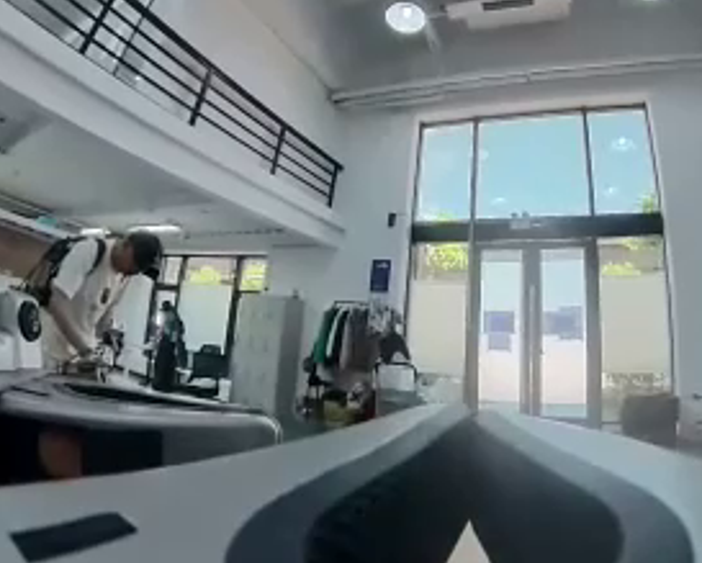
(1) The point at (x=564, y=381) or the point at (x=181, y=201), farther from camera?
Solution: The point at (x=181, y=201).
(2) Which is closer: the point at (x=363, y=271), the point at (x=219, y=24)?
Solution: The point at (x=219, y=24).
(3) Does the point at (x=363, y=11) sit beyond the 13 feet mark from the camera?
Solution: Yep.
